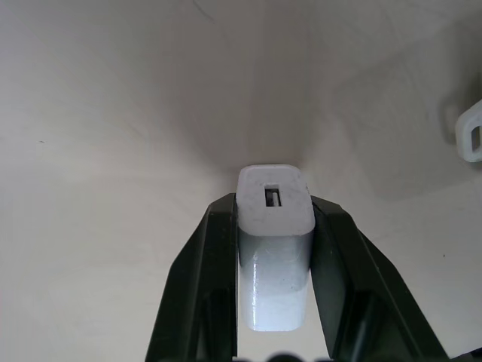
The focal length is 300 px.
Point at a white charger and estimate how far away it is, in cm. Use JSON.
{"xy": [274, 256], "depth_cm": 8.2}
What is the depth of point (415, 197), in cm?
11.6
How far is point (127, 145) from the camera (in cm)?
10.0
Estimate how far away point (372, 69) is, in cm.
9.0
